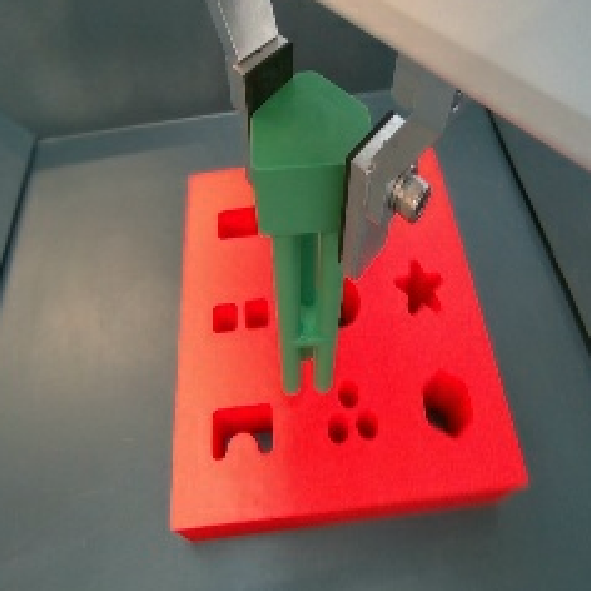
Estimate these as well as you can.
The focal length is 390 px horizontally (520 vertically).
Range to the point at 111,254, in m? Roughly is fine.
Around 0.39 m
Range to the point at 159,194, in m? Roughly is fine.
Around 0.42 m
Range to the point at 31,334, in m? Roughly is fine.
Around 0.36 m
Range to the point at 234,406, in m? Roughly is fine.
Around 0.27 m
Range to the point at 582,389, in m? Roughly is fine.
Around 0.32 m
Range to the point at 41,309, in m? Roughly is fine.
Around 0.37 m
